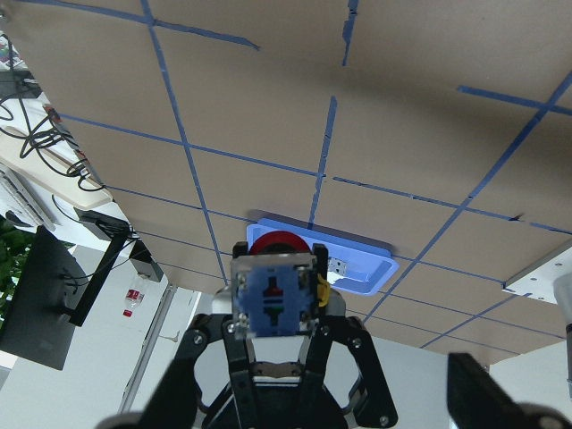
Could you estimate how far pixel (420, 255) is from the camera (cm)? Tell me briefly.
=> Around 86.6 cm.
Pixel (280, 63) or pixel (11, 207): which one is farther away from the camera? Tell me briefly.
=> I'd go with pixel (11, 207).
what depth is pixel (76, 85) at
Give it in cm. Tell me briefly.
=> Close to 64.3 cm.
